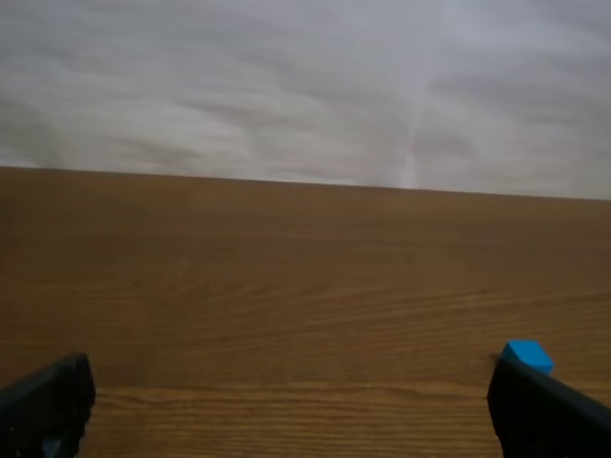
Operator: Compute the depth of the pale wall located at 270,76 in camera coordinates. Use cm. Roughly is fine. Write numbers in words.
Robot: fifty-six centimetres
Operator: How far from the camera would you say pixel 225,429 is (cm)? Roughly is fine. Write numbers in words.
Robot: twenty-seven centimetres
Operator: What is the distance between the camera and pixel 45,173 (cm)? Roughly is fine. Write numbers in words.
Robot: fifty-six centimetres
Operator: What's the distance to pixel 376,159 from the camera position (cm)? Roughly is fine. Write numbers in words.
Robot: sixty-five centimetres
